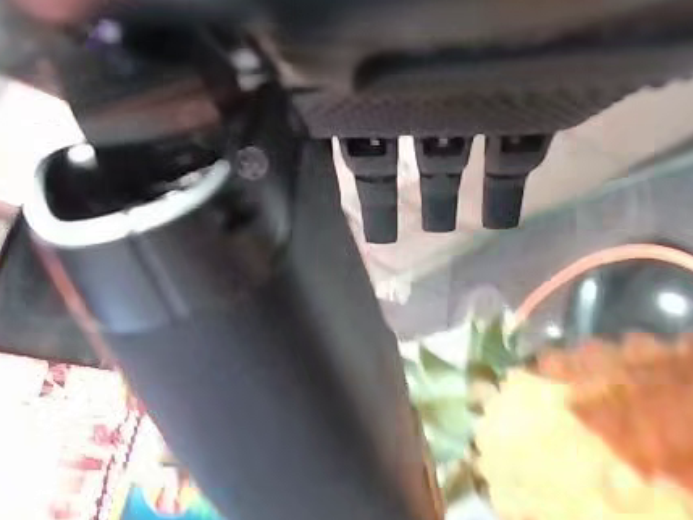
Depth-wise, how much farther is the spot at pixel (475, 117) than the spot at pixel (378, 47)? About 2.1 cm further away.
How far is the spot at pixel (301, 44) to the spot at pixel (134, 47)? Around 1.7 cm, point to point.
How much distance separates the camera from the spot at pixel (394, 515)? About 8.7 cm from the camera.
